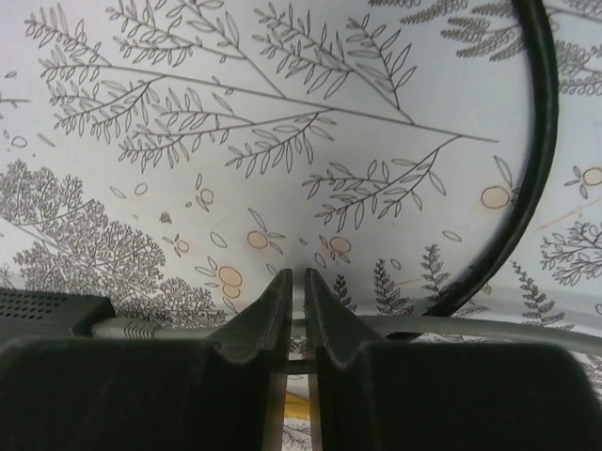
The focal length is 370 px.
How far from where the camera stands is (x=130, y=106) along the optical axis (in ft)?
0.45

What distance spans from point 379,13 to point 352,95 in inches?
0.94

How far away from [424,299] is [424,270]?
13 millimetres

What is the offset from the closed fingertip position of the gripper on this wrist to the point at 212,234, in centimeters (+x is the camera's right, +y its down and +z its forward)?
(-3.6, -1.7, 0.5)

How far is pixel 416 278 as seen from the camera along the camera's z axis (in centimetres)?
14.1

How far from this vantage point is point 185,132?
0.450 feet

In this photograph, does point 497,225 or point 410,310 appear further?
point 410,310

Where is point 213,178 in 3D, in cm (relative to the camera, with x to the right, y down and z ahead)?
(-3.4, -2.0, 14.3)

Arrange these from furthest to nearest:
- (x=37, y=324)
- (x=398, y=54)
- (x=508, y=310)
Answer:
(x=37, y=324) → (x=508, y=310) → (x=398, y=54)

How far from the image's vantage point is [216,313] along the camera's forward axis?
17.3 centimetres

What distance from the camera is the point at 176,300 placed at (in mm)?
176

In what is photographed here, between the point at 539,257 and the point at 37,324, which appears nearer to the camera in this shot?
the point at 539,257

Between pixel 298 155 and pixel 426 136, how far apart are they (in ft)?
0.14

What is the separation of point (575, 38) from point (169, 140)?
5.18 inches

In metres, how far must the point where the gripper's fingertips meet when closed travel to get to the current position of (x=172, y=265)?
0.06

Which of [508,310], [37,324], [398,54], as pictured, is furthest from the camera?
[37,324]

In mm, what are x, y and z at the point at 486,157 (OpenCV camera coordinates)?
(59, -23, 116)

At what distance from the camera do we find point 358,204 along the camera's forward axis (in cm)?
13.3

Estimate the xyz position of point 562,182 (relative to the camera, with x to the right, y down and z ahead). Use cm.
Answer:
(8.2, -1.5, 11.4)

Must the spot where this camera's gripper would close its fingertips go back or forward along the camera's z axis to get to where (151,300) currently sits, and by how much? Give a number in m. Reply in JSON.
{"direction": "forward", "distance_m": 0.031}

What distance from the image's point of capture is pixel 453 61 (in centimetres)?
10.7

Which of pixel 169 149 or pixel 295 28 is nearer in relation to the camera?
pixel 295 28

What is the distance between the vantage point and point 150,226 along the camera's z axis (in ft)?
0.53

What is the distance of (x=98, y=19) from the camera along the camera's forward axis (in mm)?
126

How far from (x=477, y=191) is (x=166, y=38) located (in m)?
0.12

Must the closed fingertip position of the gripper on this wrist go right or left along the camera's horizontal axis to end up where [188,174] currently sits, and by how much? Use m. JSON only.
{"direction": "left", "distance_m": 0.043}

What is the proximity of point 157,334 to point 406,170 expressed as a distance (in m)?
0.14
